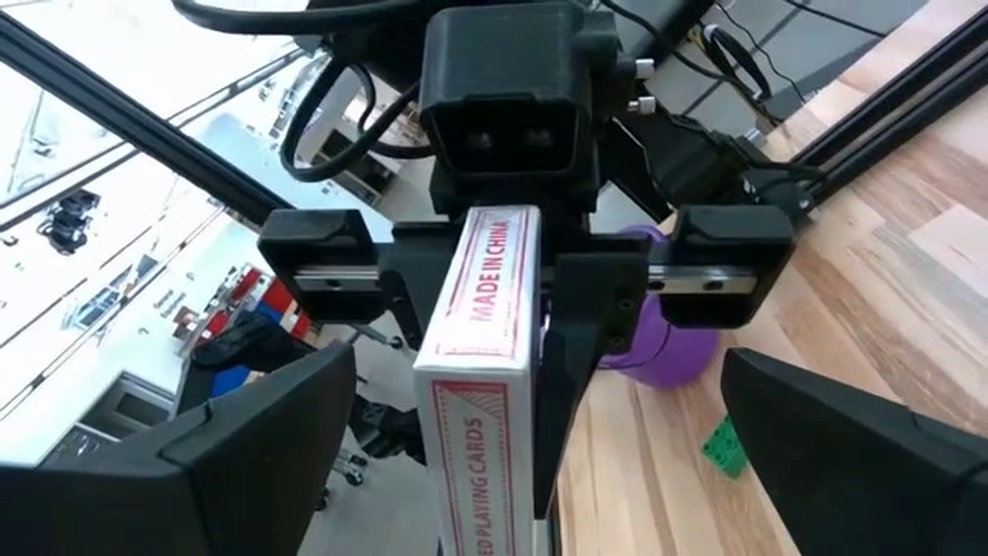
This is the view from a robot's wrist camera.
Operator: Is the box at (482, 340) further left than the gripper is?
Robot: Yep
